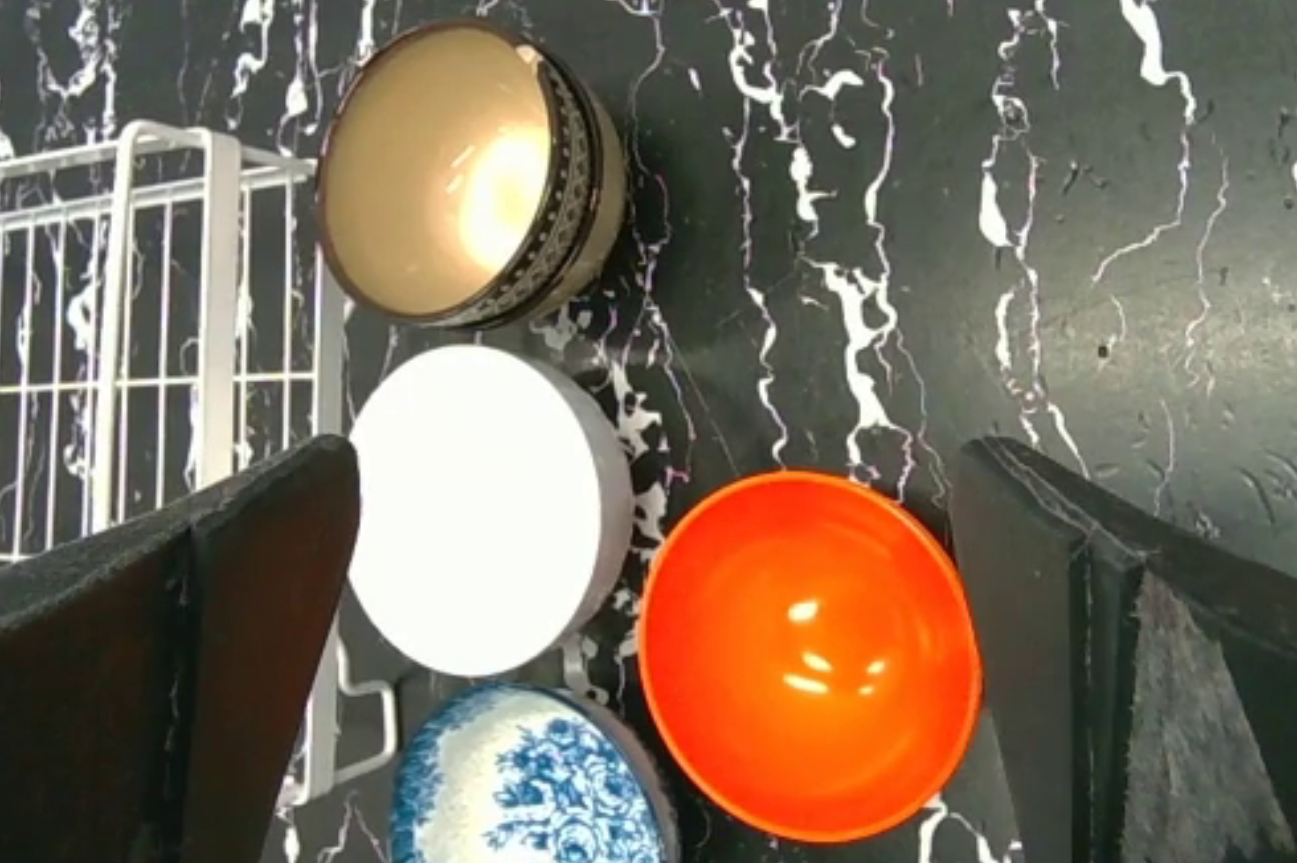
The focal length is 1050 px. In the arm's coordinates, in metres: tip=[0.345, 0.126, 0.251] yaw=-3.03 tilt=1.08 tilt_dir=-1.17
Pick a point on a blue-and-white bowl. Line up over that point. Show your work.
Blue-and-white bowl: at (536, 837)
Spot straight below the gripper: (992, 462)
Gap right in the image ≈ -0.178 m
Gap up in the image ≈ -0.146 m
Image right, in the arm's axes = (cos(yaw), sin(yaw)) = (cos(-3.03), sin(-3.03)) = (-0.994, -0.111)
Image up, in the arm's axes = (-sin(yaw), cos(yaw)) = (0.111, -0.994)
Move = gap right × image right + gap up × image up = -0.178 × (-0.994, -0.111) + (-0.146) × (0.111, -0.994) = (0.161, 0.165) m
New position = tip + move = (0.345, 0.126) + (0.161, 0.165) = (0.506, 0.291) m
Length of the move = √(0.161² + 0.165²) = 0.231 m
Lined up before the move (within 0.02 m)? 0.231 ≥ 0.02, so no
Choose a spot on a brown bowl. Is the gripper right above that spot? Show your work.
Brown bowl: at (472, 181)
Spot straight below the gripper: (992, 462)
Gap right in the image ≈ -0.188 m
Gap up in the image ≈ 0.111 m
Image right, in the arm's axes = (cos(yaw), sin(yaw)) = (cos(-3.03), sin(-3.03)) = (-0.994, -0.111)
Image up, in the arm's axes = (-sin(yaw), cos(yaw)) = (0.111, -0.994)
Move = gap right × image right + gap up × image up = -0.188 × (-0.994, -0.111) + 0.111 × (0.111, -0.994) = (0.199, -0.089) m
New position = tip + move = (0.345, 0.126) + (0.199, -0.089) = (0.544, 0.037) m
Length of the move = √(0.199² + (-0.089)²) = 0.218 m
Lined up (within 0.02 m)? 0.218 ≥ 0.02, so no
